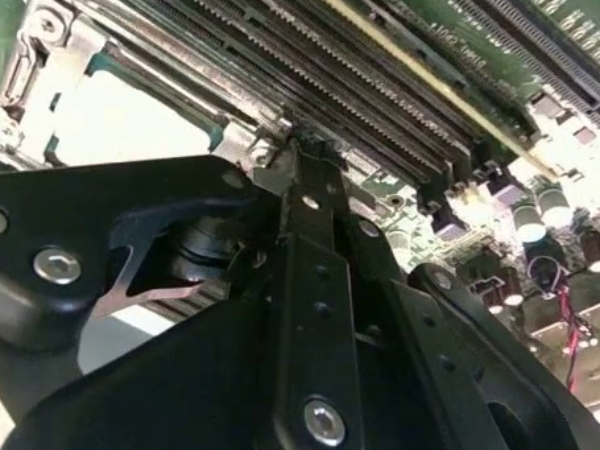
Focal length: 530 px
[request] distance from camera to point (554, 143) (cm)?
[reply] The camera is 14.8 cm from point (554, 143).
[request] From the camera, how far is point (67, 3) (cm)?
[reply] 12.8 cm.
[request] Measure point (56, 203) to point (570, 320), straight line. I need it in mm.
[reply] Roughly 151 mm.
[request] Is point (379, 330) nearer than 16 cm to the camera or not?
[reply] yes
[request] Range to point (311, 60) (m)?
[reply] I'd estimate 0.135 m.
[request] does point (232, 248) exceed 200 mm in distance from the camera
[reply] no
